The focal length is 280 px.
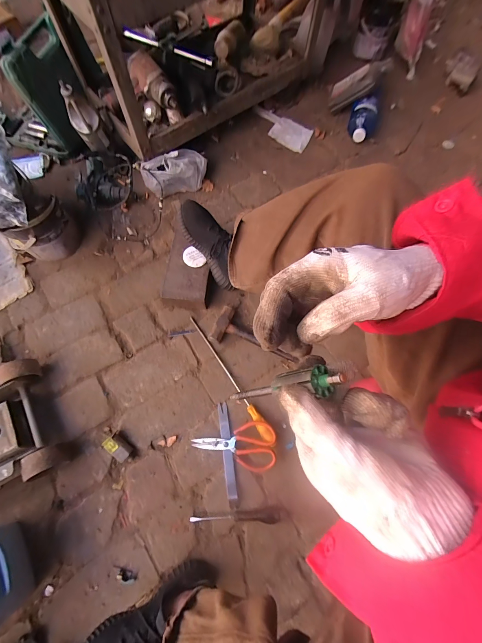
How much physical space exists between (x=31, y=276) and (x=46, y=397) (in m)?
0.35

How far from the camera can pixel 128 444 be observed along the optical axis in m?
0.66

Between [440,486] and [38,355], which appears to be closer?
[440,486]

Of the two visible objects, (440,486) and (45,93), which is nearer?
(440,486)

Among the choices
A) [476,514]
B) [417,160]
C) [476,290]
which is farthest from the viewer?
[417,160]

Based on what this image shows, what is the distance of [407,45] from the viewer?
105.1cm

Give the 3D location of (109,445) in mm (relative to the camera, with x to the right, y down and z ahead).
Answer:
(-302, 284, 639)

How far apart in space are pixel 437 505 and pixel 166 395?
0.63 metres

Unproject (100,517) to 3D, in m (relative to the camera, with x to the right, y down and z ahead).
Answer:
(-0.312, 0.436, 0.621)

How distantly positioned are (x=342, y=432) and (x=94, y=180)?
97.2 centimetres

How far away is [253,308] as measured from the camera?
31.20 inches

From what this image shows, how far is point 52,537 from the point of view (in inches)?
23.98

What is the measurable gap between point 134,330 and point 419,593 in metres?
0.72

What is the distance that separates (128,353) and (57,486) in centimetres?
33.4

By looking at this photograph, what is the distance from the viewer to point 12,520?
615 mm

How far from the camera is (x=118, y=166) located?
0.86 meters

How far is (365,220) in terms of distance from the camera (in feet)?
1.29

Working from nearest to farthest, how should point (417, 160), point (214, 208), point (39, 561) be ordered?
1. point (39, 561)
2. point (214, 208)
3. point (417, 160)

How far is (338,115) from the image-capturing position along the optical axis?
3.393 ft

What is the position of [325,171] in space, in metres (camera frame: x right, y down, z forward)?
(0.319, -0.563, 1.047)

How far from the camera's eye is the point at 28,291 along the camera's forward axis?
76.5 cm

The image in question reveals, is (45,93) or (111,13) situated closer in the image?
(111,13)

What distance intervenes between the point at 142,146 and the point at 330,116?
721 millimetres
